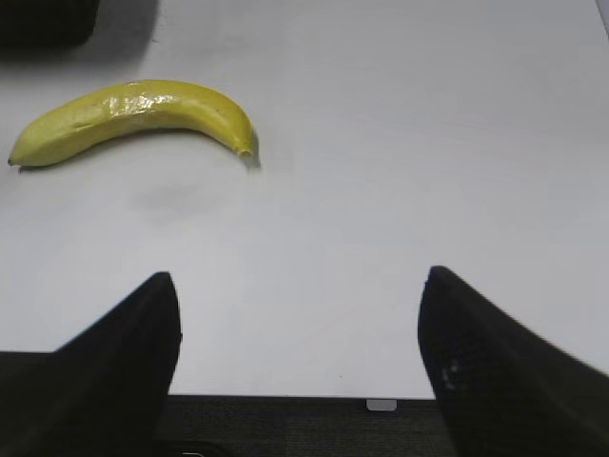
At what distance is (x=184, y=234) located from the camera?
0.344m

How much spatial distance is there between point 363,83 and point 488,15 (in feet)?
0.459

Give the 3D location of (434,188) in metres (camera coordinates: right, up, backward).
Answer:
(0.098, 0.017, -0.360)

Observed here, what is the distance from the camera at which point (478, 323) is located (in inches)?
3.55

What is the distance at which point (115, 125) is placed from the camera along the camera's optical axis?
0.357m

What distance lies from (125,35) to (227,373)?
306 millimetres

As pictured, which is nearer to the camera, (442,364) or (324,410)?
(442,364)

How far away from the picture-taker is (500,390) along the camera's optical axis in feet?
0.259

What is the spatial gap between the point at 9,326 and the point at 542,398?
13.69 inches

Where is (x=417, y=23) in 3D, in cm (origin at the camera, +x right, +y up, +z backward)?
(10.1, 17.1, -42.7)

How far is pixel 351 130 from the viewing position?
1.251ft

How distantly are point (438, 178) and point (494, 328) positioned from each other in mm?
288

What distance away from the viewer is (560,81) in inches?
15.79

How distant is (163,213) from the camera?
35.1cm

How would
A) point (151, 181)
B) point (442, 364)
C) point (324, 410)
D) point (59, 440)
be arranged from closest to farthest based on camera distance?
point (59, 440) → point (442, 364) → point (324, 410) → point (151, 181)

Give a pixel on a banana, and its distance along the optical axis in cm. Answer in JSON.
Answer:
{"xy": [133, 116], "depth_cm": 35.5}

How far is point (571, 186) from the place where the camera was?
1.184 feet

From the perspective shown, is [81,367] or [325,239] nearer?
[81,367]
